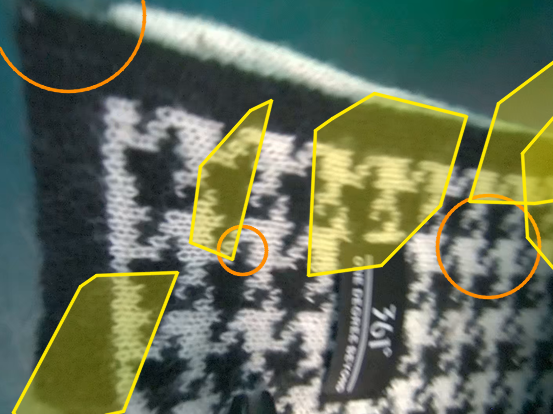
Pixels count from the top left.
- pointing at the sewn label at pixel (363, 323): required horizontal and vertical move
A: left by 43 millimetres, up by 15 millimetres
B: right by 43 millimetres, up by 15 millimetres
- B
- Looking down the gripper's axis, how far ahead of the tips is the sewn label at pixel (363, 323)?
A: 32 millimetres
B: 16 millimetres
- B
